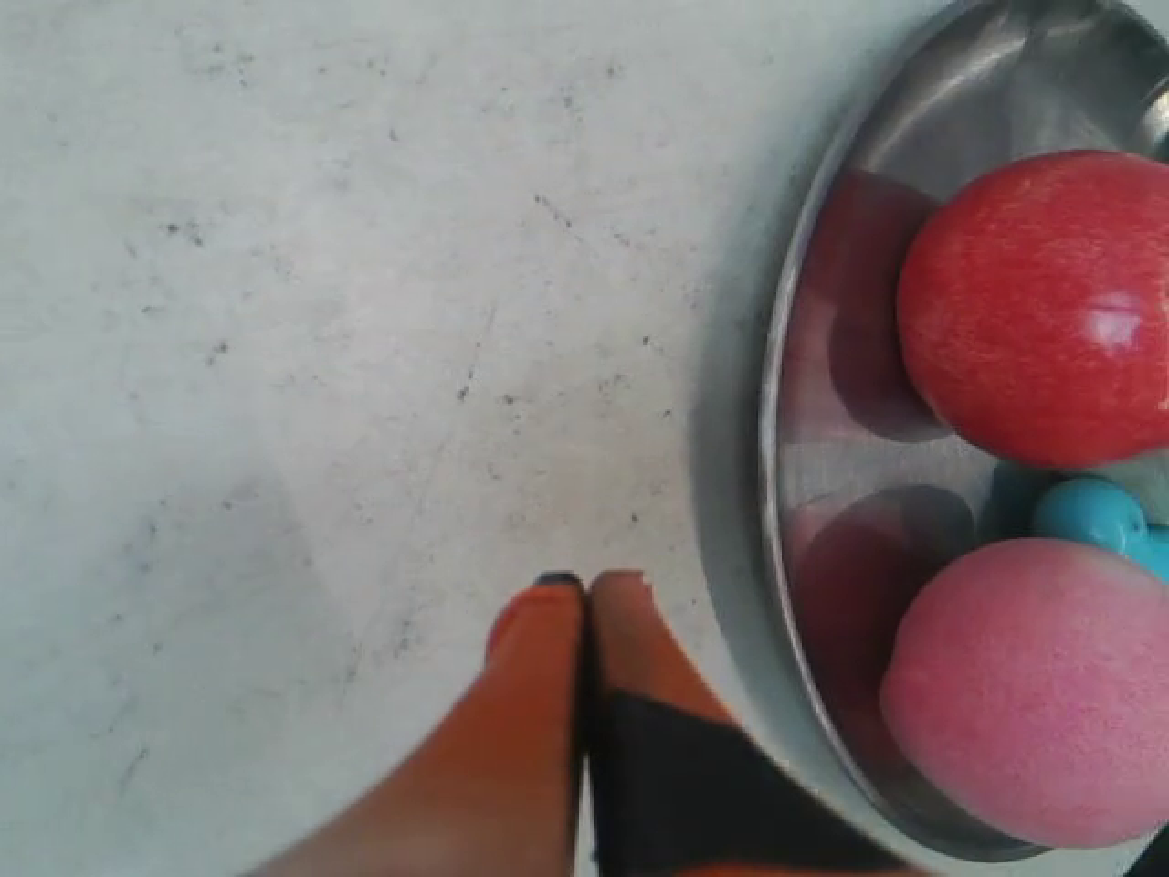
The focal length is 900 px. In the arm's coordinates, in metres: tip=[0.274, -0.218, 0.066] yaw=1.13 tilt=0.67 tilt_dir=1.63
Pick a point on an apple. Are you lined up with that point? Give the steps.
Apple: at (1043, 302)
Spot straight below the gripper: (379, 539)
Gap right in the image: about 0.139 m
Gap up in the image: about 0.049 m
Image right, in the arm's axes = (cos(yaw), sin(yaw)) = (cos(1.13), sin(1.13)) = (0.427, 0.904)
Image up, in the arm's axes = (-sin(yaw), cos(yaw)) = (-0.904, 0.427)
Move = gap right * image right + gap up * image up = 0.139 * (0.427, 0.904) + 0.049 * (-0.904, 0.427) = (0.015, 0.147) m
New position = tip + move = (0.274, -0.218) + (0.015, 0.147) = (0.289, -0.071) m
Length of the move = sqrt(0.015^2 + 0.147^2) = 0.148 m
Lined up (within 0.02 m)? 0.148 >= 0.02, so no
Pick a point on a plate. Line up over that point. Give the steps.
Plate: at (822, 481)
Spot straight below the gripper: (379, 539)
Gap right in the image: about 0.124 m
Gap up in the image: about 0.002 m
Image right, in the arm's axes = (cos(yaw), sin(yaw)) = (cos(1.13), sin(1.13)) = (0.427, 0.904)
Image up, in the arm's axes = (-sin(yaw), cos(yaw)) = (-0.904, 0.427)
Move = gap right * image right + gap up * image up = 0.124 * (0.427, 0.904) + 0.002 * (-0.904, 0.427) = (0.051, 0.113) m
New position = tip + move = (0.274, -0.218) + (0.051, 0.113) = (0.325, -0.105) m
Length of the move = sqrt(0.051^2 + 0.113^2) = 0.124 m
Lined up already (within 0.02 m)? 0.124 >= 0.02, so no
